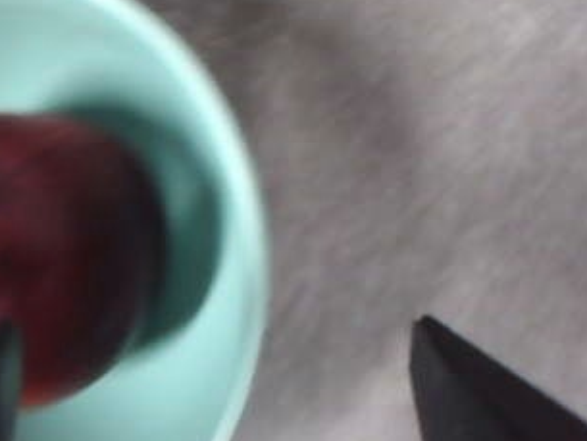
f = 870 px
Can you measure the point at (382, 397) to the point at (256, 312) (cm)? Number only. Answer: 5.5
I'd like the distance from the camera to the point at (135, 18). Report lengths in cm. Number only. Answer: 14.7
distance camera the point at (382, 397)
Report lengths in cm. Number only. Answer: 19.4
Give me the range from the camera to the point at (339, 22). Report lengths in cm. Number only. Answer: 19.6
